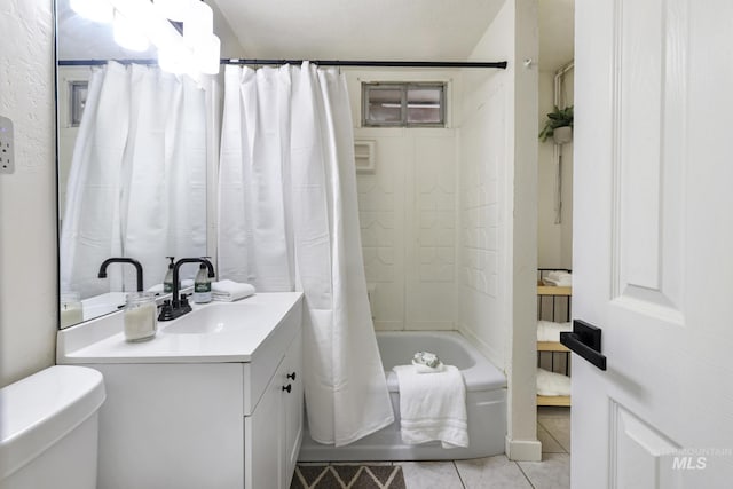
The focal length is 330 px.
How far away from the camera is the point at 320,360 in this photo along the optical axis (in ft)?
5.70

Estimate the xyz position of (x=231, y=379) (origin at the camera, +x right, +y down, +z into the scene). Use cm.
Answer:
(-36, 36, 88)

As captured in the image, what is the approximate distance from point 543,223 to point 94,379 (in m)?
2.87

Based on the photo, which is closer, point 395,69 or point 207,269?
point 207,269

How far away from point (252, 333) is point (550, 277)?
219 cm

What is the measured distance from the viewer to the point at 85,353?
2.91ft

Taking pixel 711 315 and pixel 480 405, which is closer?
pixel 711 315

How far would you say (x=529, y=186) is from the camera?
5.74 feet

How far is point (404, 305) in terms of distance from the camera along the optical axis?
2625mm

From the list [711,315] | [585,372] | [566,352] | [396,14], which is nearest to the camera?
[711,315]

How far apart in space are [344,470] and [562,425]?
1420 millimetres

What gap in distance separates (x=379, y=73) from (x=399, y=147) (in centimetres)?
59

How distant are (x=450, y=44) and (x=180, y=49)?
1.71m

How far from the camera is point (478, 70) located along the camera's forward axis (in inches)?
86.8

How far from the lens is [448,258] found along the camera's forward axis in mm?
2613

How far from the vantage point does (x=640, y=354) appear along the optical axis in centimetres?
55

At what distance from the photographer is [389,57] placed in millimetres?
2410

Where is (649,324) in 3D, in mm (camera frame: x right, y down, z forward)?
(465, 132, 535)

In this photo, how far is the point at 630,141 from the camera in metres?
0.58

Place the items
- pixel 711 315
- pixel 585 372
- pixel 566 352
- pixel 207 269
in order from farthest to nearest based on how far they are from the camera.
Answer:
1. pixel 566 352
2. pixel 207 269
3. pixel 585 372
4. pixel 711 315

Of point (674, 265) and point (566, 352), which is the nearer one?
point (674, 265)

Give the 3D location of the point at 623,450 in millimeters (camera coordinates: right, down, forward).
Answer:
(470, 377, 596)

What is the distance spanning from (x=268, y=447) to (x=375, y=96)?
8.08 ft
